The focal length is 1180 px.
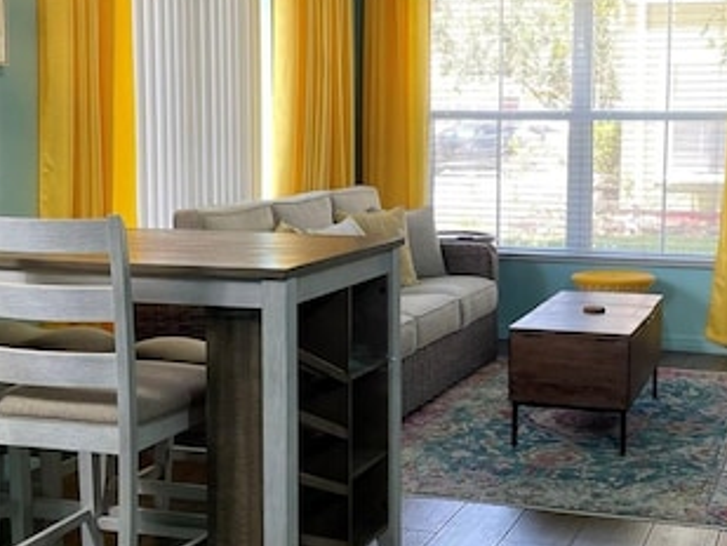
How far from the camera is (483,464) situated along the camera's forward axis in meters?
4.15

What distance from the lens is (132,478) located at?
2609 millimetres

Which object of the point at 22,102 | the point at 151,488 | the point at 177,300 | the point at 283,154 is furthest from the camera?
the point at 283,154

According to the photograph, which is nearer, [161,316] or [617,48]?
[161,316]

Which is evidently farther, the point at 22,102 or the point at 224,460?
the point at 22,102

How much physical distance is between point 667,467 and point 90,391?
2.18 meters

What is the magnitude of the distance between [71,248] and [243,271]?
1.16ft

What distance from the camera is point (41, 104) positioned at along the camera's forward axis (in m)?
4.10

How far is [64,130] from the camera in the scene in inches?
163

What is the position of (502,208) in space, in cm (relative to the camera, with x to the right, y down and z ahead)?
(79, -37, 666)

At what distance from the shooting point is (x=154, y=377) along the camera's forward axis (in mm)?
2838

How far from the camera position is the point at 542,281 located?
258 inches

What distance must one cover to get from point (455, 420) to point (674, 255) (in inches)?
83.2

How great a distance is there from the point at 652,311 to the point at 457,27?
2.51m

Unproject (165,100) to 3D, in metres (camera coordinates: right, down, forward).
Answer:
(-0.84, -0.74, 5.11)

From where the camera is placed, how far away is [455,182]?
6.75m

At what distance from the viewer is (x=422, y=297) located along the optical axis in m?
5.29

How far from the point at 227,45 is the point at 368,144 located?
53.2 inches

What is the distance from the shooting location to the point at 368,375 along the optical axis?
312cm

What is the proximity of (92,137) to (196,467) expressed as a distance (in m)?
1.22

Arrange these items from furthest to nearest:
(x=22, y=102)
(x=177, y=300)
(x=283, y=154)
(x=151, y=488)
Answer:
(x=283, y=154)
(x=22, y=102)
(x=151, y=488)
(x=177, y=300)

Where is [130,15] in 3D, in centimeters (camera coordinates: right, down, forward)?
(-87, -97, 452)
